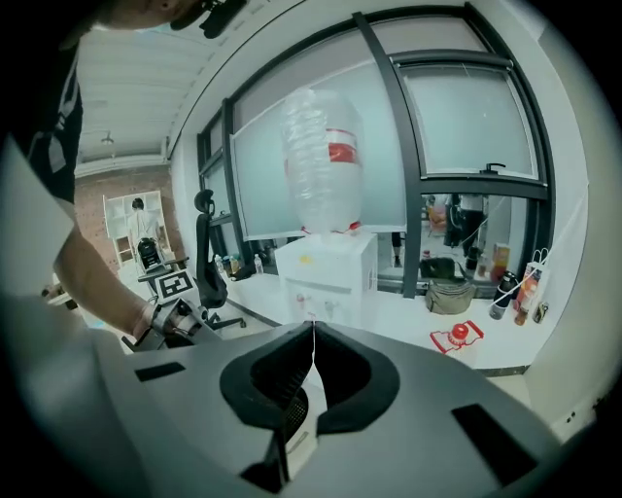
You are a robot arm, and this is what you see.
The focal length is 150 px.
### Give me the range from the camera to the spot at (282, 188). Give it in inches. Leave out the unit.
45.3

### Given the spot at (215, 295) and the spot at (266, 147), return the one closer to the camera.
spot at (215, 295)

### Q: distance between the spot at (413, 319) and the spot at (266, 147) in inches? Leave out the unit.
65.0

